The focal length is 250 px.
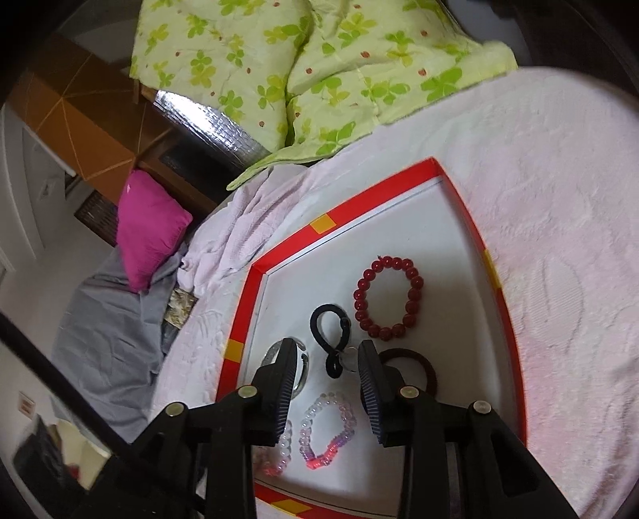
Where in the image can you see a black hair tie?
[330,339]

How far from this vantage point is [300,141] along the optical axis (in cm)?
60.8

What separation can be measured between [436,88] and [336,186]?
27.1cm

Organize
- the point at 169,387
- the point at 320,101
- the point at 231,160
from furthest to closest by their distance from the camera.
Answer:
the point at 231,160 > the point at 320,101 > the point at 169,387

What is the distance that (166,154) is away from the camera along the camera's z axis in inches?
28.03

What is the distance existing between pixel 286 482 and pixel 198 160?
105.6 centimetres

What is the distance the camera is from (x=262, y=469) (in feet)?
0.551

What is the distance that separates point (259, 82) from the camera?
0.510m

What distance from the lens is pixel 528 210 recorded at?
0.427ft

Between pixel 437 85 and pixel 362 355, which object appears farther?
pixel 437 85

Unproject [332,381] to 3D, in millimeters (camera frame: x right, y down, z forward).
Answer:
(7, 76, 175)

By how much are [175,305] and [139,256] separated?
258 mm

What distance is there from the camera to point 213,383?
0.303 m

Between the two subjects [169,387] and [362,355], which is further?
[169,387]

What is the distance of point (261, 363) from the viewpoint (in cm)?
23.5

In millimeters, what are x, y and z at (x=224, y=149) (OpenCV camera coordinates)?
(-398, -532, 825)

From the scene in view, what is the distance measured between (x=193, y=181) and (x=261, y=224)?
0.574 metres

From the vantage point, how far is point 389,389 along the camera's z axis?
8.0cm
